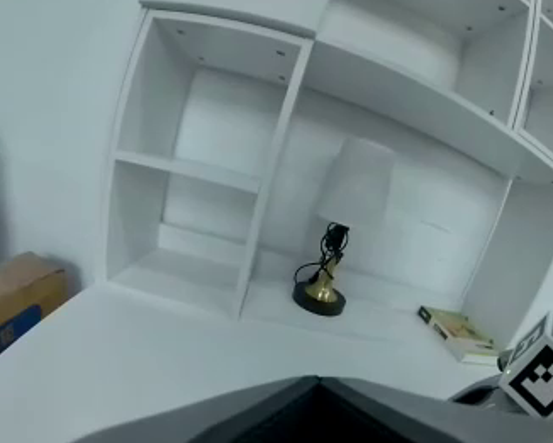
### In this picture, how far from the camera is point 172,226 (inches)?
26.1

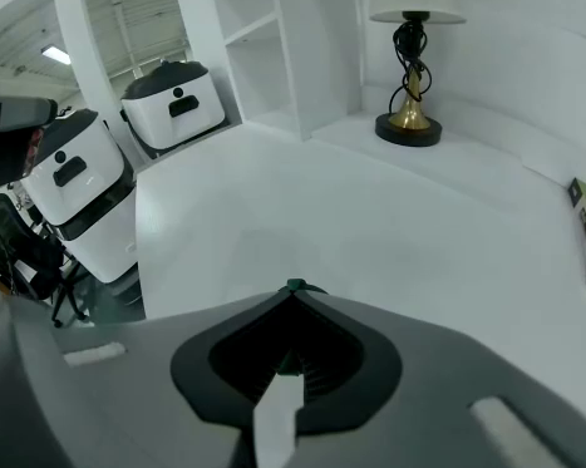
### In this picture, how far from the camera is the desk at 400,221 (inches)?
7.8

